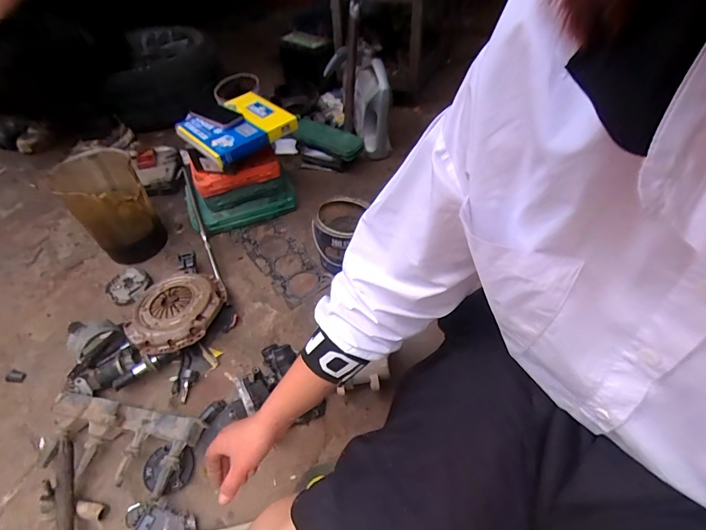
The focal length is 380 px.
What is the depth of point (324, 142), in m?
1.276
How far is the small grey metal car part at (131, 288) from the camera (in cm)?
97.4
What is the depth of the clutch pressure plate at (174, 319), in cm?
85.3
